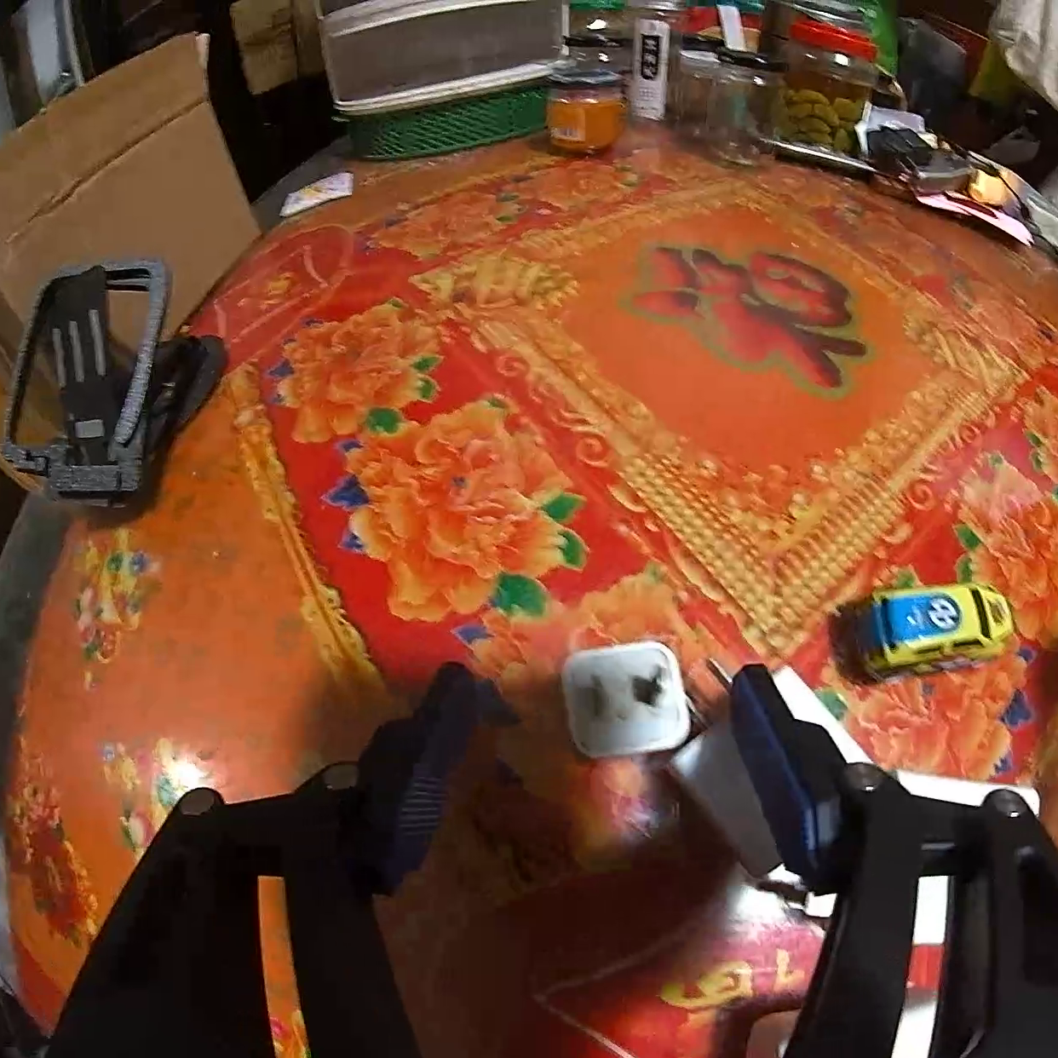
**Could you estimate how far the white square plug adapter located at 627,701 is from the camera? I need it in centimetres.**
The distance between the lens and the white square plug adapter located at 627,701 is 12.0 cm.

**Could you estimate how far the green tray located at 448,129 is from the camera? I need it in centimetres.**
The distance between the lens and the green tray located at 448,129 is 35.1 cm.

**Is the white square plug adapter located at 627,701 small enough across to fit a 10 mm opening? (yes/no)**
No.

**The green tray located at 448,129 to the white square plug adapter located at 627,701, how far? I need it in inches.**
Between the green tray located at 448,129 and the white square plug adapter located at 627,701, the distance is 19.2 in.

